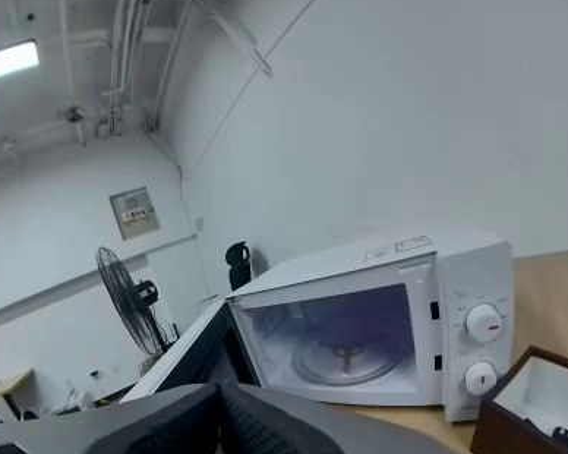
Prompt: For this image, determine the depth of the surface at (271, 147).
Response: 158.6 cm

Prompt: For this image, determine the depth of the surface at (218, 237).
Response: 239.5 cm

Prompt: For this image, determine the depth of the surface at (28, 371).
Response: 100.4 cm

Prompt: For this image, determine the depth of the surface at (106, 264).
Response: 105.1 cm

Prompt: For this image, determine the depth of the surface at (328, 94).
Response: 120.1 cm

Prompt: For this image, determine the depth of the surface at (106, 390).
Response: 154.5 cm

